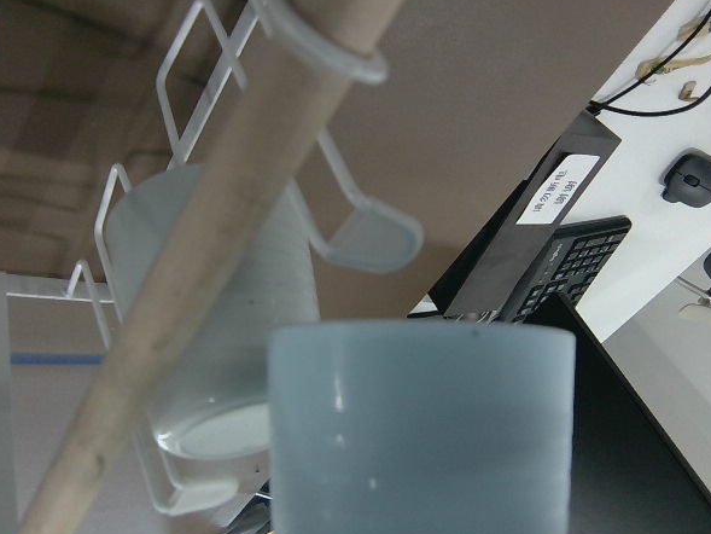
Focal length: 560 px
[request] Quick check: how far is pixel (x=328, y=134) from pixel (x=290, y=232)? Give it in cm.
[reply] about 11.8 centimetres
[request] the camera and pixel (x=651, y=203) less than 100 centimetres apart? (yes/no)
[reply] yes
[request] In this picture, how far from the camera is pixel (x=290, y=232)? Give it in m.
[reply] about 0.198 metres
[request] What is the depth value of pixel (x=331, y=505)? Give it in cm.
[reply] about 10.0 centimetres
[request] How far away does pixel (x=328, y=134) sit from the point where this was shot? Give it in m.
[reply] about 0.300 metres
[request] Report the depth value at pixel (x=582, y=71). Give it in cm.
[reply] about 35.4 centimetres
